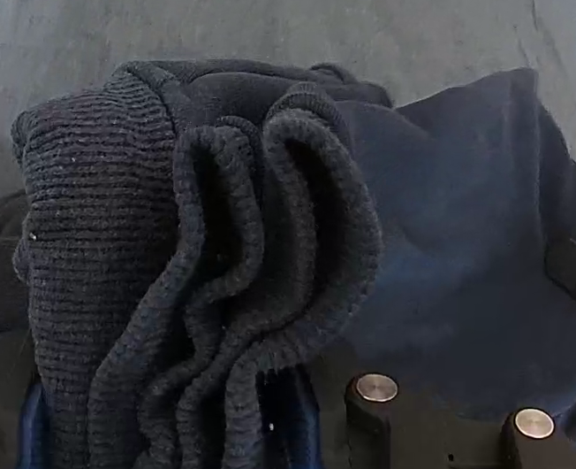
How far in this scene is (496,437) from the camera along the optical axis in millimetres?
78

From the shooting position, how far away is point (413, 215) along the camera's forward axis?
6.34 inches

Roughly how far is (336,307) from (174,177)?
0.109 ft

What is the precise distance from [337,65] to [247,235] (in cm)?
23.0

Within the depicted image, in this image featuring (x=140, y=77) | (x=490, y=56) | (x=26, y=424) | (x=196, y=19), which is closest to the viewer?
(x=26, y=424)

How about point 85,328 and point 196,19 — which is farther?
point 196,19

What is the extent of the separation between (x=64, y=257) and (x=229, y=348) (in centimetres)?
3.0

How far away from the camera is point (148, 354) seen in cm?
8.3

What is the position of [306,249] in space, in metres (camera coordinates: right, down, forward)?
(0.003, 0.003, 0.088)

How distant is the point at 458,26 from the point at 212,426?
379mm

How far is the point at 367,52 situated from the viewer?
1.030 ft

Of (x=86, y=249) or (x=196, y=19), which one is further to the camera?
(x=196, y=19)

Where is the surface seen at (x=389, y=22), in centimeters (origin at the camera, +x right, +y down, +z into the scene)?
(7.1, -13.5, 33.8)

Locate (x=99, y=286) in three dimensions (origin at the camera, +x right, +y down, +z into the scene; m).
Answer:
(-0.029, 0.009, 0.082)

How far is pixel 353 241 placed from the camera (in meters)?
0.09

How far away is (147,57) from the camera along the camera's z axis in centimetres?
23.5

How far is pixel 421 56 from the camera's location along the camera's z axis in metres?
0.34

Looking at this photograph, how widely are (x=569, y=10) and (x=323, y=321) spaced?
63.5 centimetres

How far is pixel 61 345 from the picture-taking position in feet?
0.27

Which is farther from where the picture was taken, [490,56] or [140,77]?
[490,56]

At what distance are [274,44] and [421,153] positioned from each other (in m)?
0.14

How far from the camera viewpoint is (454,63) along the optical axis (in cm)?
36.1

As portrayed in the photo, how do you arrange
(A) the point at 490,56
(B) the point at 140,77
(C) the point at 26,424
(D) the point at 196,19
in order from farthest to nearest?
(A) the point at 490,56 → (D) the point at 196,19 → (B) the point at 140,77 → (C) the point at 26,424
